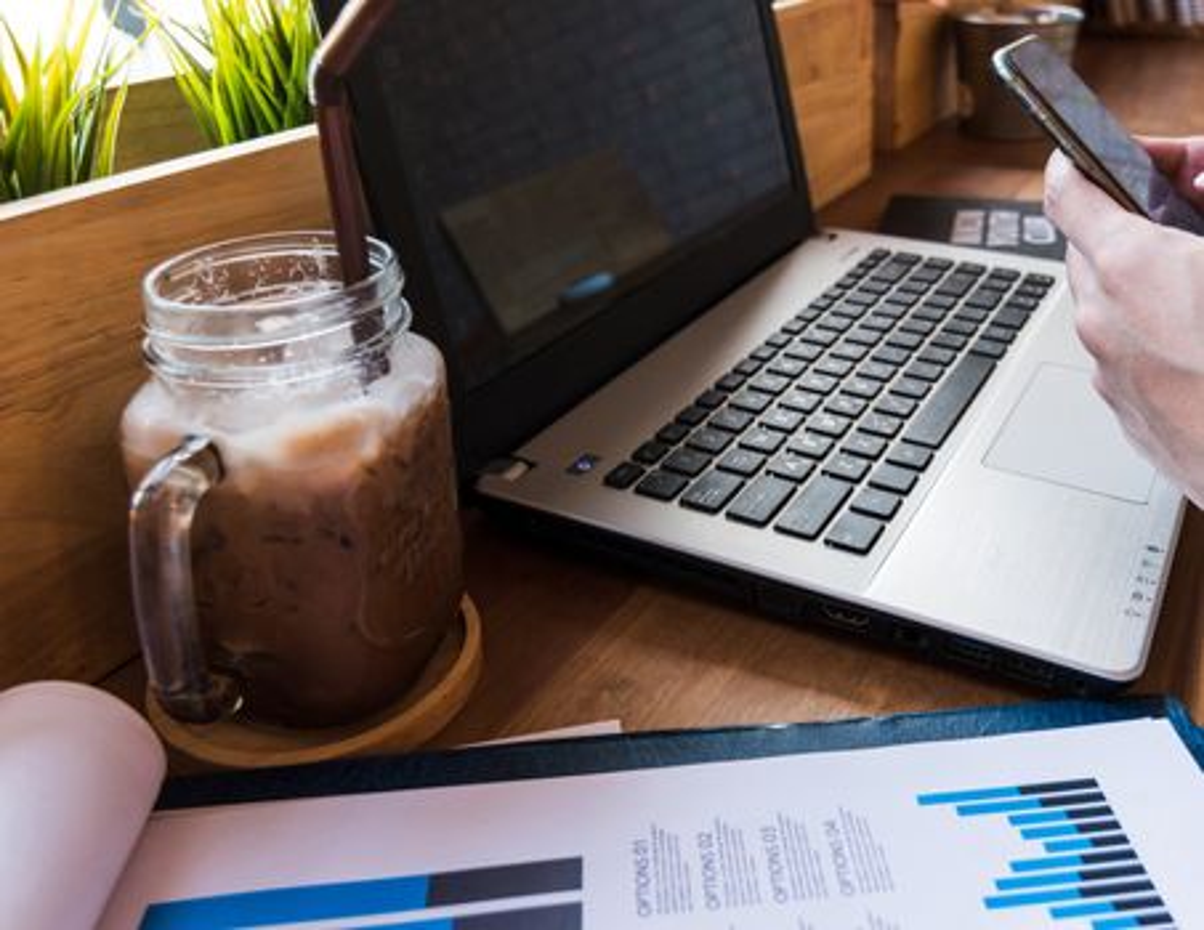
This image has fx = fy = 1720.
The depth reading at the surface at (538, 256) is 26.5 inches.
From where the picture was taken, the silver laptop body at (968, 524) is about 23.0 inches away.
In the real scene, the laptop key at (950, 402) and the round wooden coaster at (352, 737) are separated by 10.7 inches, point to point.
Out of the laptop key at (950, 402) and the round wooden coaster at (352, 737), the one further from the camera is the laptop key.
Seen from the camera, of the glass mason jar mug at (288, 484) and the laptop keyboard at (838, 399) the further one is the laptop keyboard.
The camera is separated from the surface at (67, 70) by 23.3 inches.
